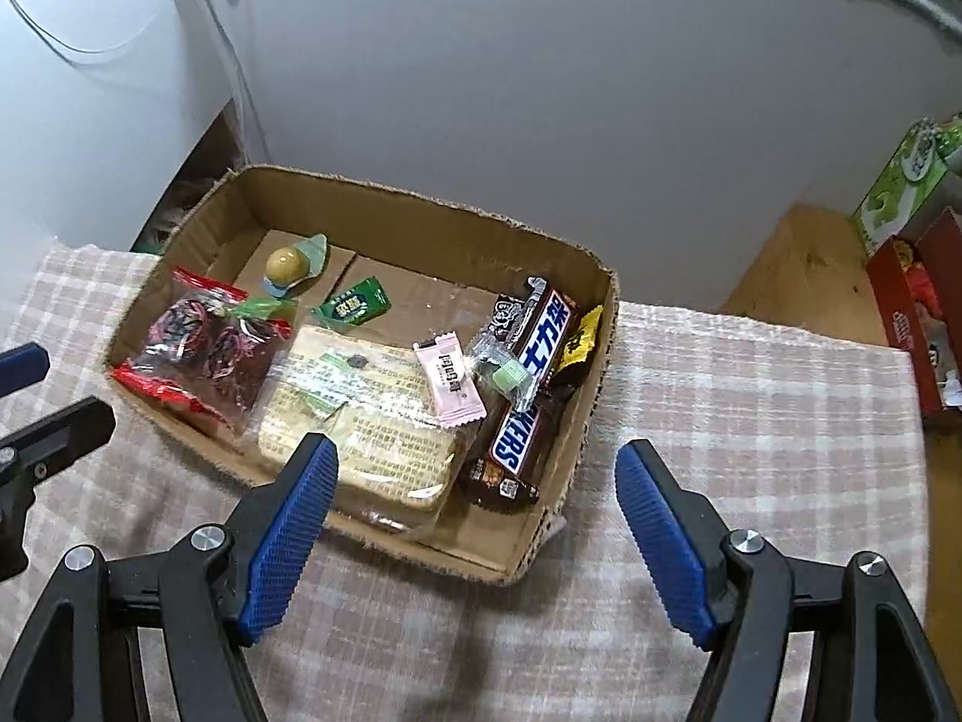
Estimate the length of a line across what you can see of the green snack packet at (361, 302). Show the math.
Real size: about 3.7 cm
Endpoints: (331, 319), (383, 291)
Size in the image = sqrt((383 - 331)^2 + (319 - 291)^2) = 59 px
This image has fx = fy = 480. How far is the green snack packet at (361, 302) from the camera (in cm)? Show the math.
Distance = focal length * real size / size in the image = 480 * 3.7 / 59 = 30.1 cm
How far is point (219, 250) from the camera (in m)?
0.291
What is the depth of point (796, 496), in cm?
22.3
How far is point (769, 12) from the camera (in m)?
0.408
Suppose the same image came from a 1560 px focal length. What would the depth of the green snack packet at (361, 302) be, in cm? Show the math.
Distance = focal length * real size / size in the image = 1560 * 3.7 / 59 = 97.8 cm
